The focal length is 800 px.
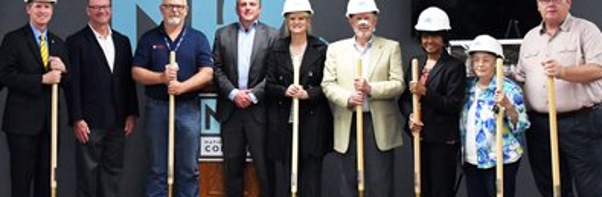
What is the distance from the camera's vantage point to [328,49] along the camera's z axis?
15.7 feet

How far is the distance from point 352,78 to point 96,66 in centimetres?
155

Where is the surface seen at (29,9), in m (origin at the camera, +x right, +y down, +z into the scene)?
(-1.61, -0.53, 4.64)

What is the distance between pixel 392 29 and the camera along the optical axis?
6564mm

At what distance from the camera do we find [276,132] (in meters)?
4.90

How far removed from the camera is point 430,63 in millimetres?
4527

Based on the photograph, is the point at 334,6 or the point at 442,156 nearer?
the point at 442,156

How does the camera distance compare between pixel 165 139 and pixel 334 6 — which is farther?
pixel 334 6

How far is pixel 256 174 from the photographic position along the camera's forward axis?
507cm

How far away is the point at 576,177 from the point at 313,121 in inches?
57.2

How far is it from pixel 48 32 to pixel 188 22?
1676 millimetres

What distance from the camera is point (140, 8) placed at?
20.6 feet

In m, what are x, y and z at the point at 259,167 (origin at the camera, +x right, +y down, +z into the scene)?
(-0.26, 0.42, 4.95)

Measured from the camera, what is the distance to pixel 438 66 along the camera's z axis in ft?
14.6

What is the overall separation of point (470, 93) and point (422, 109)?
0.26 meters

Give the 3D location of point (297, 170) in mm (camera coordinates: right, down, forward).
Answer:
(-22, 433, 4868)

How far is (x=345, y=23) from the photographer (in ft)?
21.5

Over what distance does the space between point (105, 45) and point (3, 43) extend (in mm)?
618

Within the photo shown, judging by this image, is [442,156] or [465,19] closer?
[442,156]

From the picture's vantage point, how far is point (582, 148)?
4275mm

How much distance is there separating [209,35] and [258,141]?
1680mm
